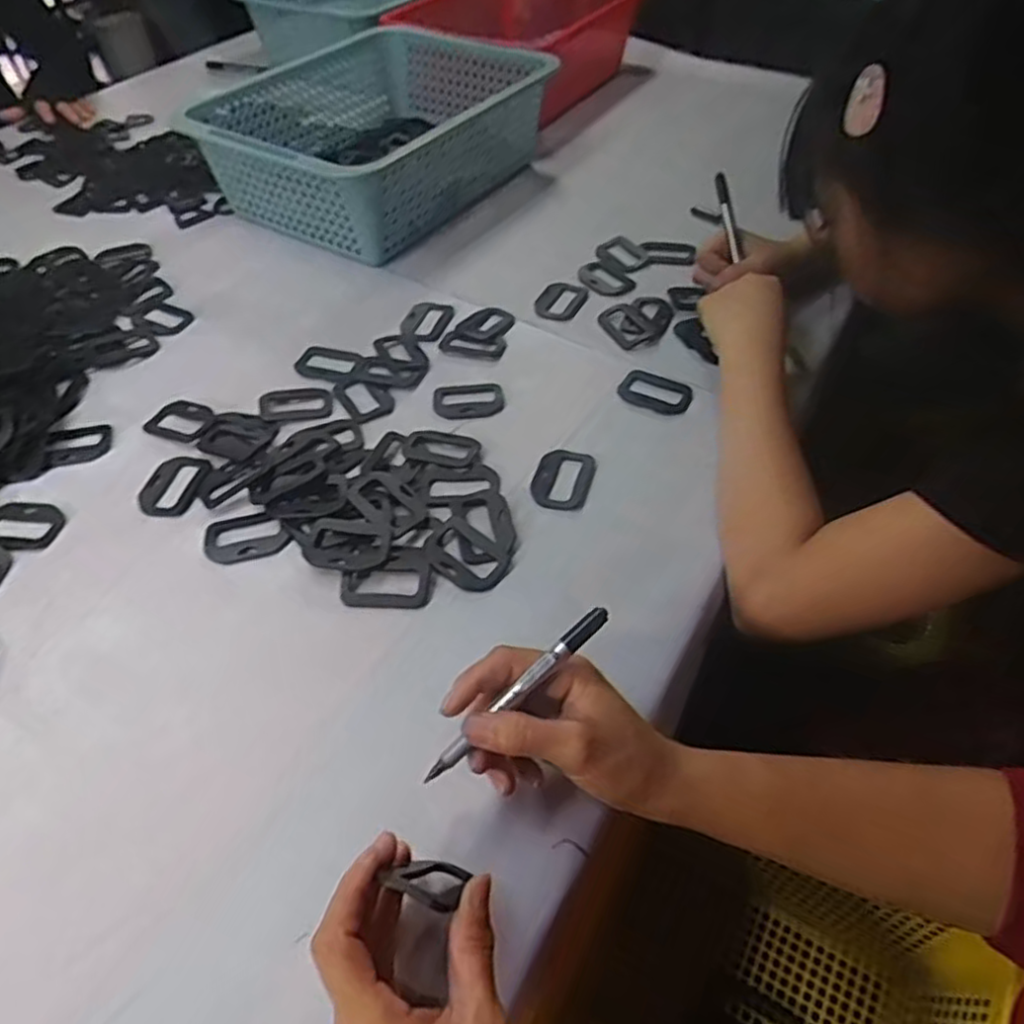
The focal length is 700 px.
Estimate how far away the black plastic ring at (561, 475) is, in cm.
54.7
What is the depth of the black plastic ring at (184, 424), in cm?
59.8
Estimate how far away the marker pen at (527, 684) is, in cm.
35.5
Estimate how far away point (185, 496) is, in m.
0.550
